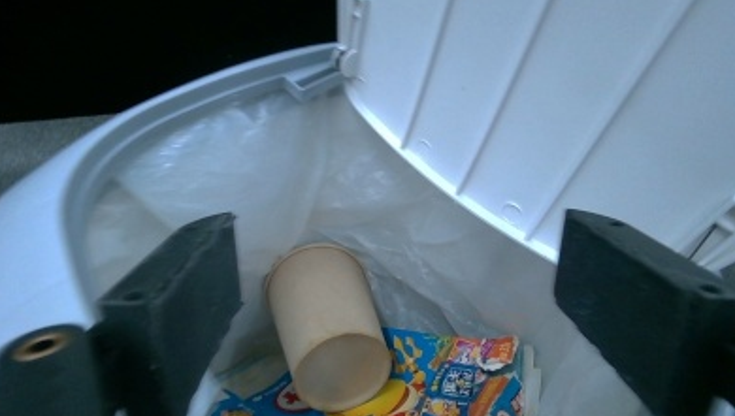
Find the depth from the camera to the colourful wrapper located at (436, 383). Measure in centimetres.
It's about 22.1 centimetres away.
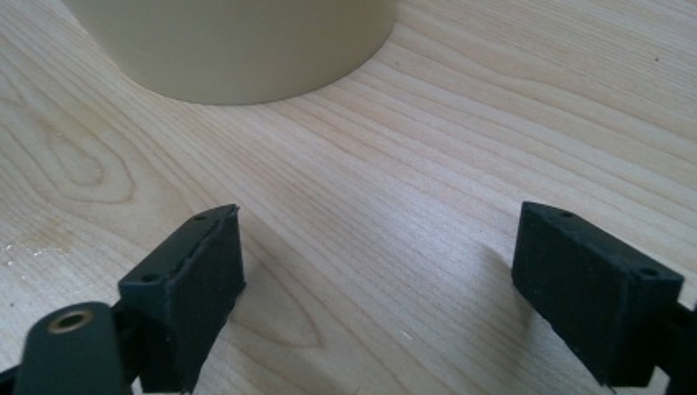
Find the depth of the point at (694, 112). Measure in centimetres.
It's about 13.2 centimetres away.
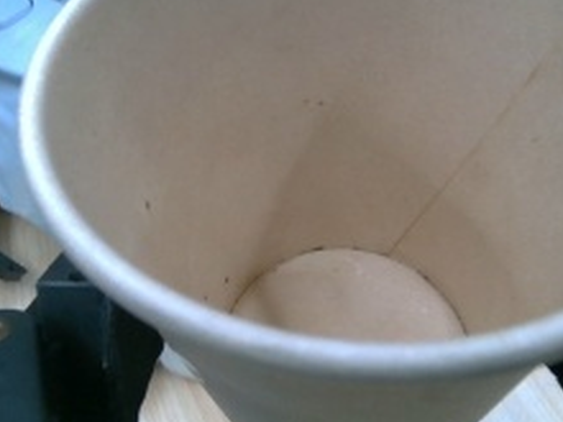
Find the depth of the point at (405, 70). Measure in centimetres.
It's about 9.5 centimetres away.
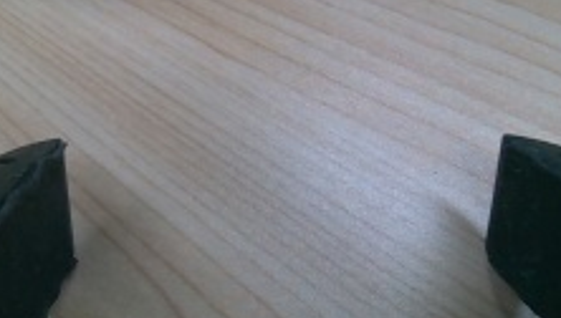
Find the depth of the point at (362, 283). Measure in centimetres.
It's about 10.2 centimetres away.
